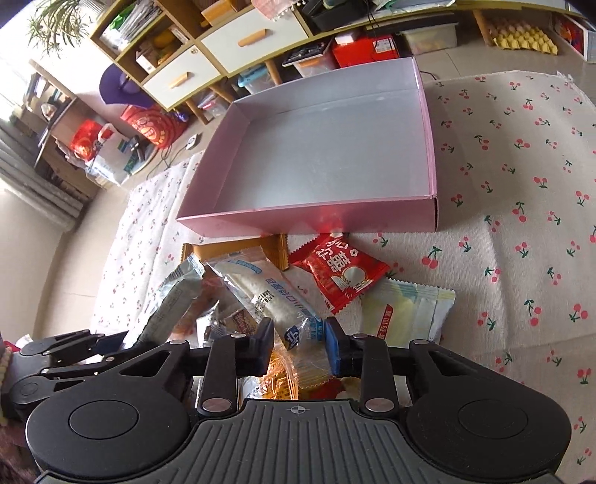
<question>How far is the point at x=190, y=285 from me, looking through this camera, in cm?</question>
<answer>21.3 cm or so.</answer>
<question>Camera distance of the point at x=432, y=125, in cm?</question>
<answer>I'd estimate 23.4 cm.</answer>
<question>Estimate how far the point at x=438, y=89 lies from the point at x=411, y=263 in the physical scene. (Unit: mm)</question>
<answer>Somewhere around 216 mm.</answer>
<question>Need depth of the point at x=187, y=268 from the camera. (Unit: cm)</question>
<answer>That's 21.7 cm.</answer>
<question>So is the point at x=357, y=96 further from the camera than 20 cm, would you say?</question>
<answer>Yep</answer>
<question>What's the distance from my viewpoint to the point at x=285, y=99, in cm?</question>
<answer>The camera is 32.2 cm from the point at x=285, y=99.</answer>
